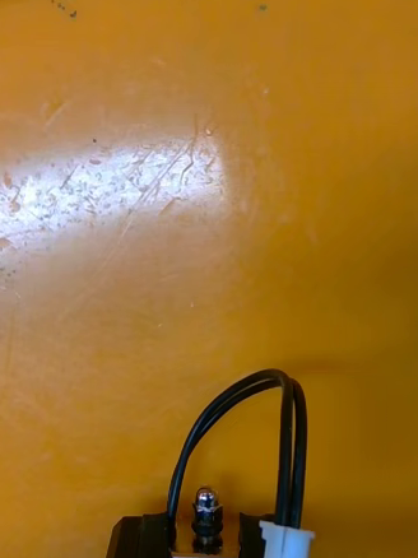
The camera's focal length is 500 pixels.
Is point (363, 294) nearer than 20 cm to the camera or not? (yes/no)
yes
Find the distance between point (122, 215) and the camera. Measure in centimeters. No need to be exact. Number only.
10
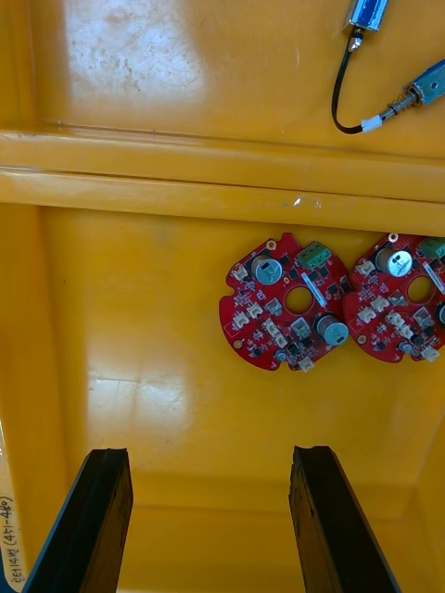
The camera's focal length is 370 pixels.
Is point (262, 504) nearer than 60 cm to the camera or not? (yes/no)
yes
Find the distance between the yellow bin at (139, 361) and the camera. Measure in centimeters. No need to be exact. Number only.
27
